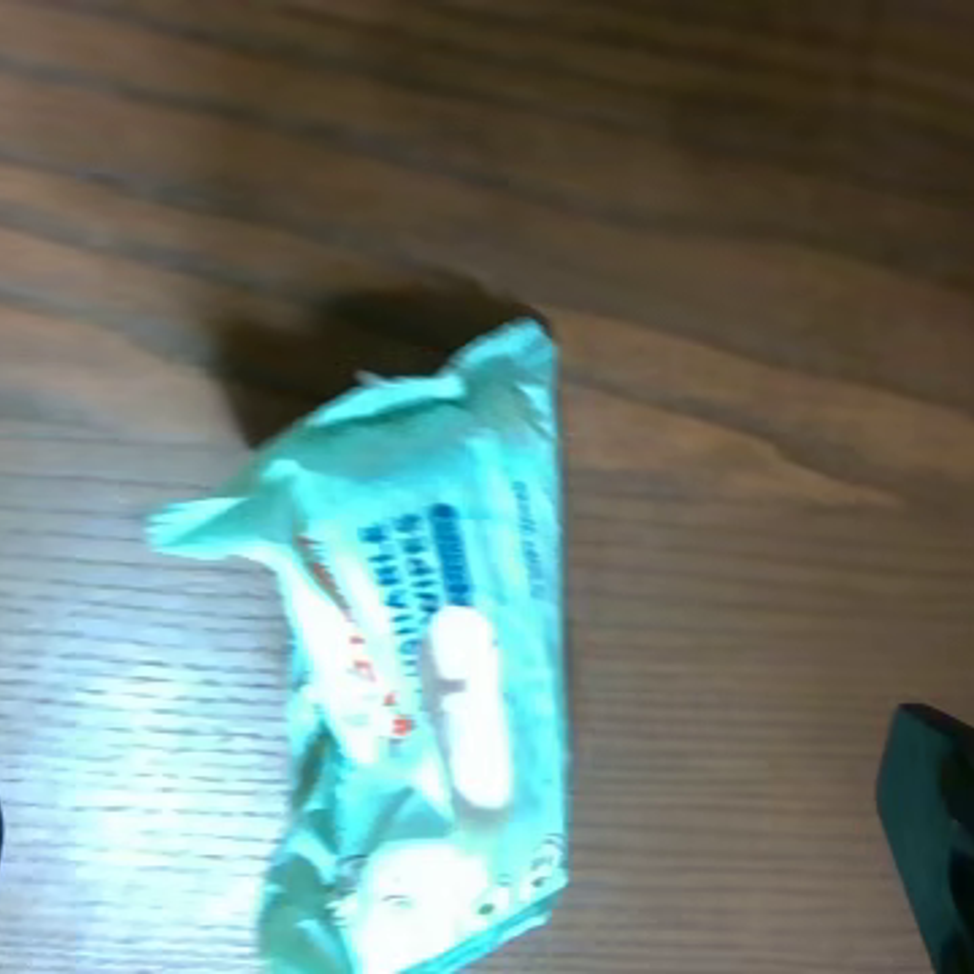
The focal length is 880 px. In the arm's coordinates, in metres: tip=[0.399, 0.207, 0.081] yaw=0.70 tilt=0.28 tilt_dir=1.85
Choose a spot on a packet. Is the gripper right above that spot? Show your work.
Packet: at (388, 504)
Spot straight below the gripper: (366, 576)
Gap right in the picture ~ 0.001 m
Gap up in the picture ~ 0.024 m
Picture right, in the arm's axes = (cos(yaw), sin(yaw)) = (cos(0.70), sin(0.70)) = (0.765, 0.644)
Picture up, in the arm's axes = (-sin(yaw), cos(yaw)) = (-0.644, 0.765)
Move = gap right * picture right + gap up * picture up = 0.001 * (0.765, 0.644) + 0.024 * (-0.644, 0.765) = (-0.015, 0.019) m
Goal = tip + move = (0.399, 0.207) + (-0.015, 0.019) = (0.384, 0.226) m
Length of the move = sqrt((-0.015)**2 + 0.019**2) = 0.024 m
Lined up (within 0.02 m)? 0.024 >= 0.02, so no
